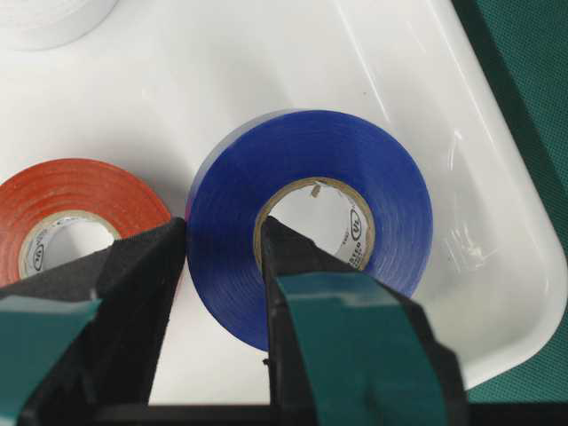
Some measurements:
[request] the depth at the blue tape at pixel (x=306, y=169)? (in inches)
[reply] ~6.1 in
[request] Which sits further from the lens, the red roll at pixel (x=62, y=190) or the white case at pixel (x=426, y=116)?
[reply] the white case
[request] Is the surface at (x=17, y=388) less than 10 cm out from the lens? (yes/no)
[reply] yes
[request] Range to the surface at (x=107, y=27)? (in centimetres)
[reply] ~23.3 cm
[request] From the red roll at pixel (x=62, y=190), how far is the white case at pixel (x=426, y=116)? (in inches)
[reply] ~5.7 in
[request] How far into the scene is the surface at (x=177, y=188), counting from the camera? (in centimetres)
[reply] ~23.0 cm
